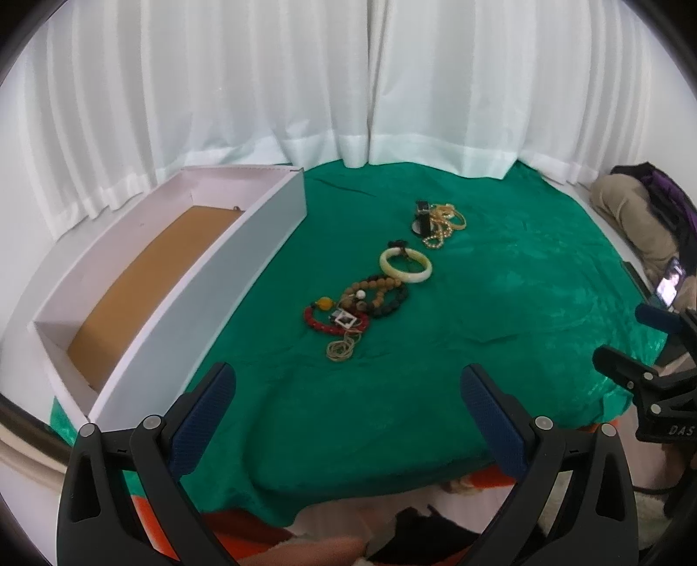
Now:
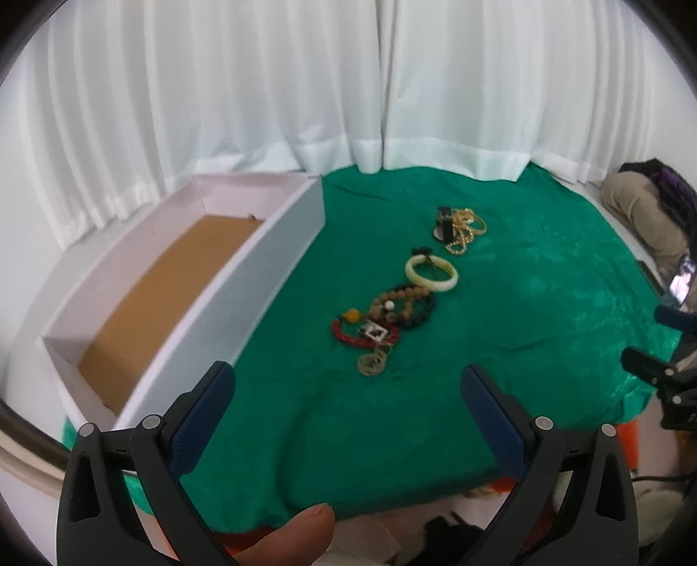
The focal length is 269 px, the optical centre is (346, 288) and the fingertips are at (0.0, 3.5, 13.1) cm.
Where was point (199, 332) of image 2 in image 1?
[175, 317]
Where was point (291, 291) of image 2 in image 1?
[268, 279]
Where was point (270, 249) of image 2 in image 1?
[247, 239]
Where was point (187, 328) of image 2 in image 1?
[164, 312]
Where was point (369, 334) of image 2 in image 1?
[339, 321]
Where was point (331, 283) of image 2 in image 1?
[307, 272]
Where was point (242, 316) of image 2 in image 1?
[219, 303]
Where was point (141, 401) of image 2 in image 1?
[117, 380]
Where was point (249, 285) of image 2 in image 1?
[226, 273]
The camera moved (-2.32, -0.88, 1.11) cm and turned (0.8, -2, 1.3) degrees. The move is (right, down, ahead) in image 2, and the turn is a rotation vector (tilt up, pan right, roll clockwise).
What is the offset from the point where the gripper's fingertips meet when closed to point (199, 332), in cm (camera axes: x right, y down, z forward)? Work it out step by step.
Same point in image 1: (175, 317)
Lens distortion: too large to triangulate
Depth by eye ≈ 23.0 cm
Right of the camera ≈ -14.2 cm
Down from the camera ≈ 4.3 cm
From the fingertips = (right, down, depth) − fingertips = (-14.2, 4.3, 23.0) − (0.0, 3.5, 13.1) = (-14.2, 0.8, 9.9) cm
Between the fingers? no
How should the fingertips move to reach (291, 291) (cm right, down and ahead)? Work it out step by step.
Same point in image 1: (268, 279)
Lens distortion: too large to triangulate
Depth by eye ≈ 37.5 cm
Right of the camera = (x − centre x) × depth / focal length = (291 − 346) × 37.5 / 269 = -7.7 cm
Down from the camera = (y − centre y) × depth / focal length = (291 − 288) × 37.5 / 269 = 0.4 cm
From the fingertips = (right, down, depth) − fingertips = (-7.7, 0.4, 37.5) − (0.0, 3.5, 13.1) = (-7.7, -3.1, 24.4) cm
Between the fingers? no
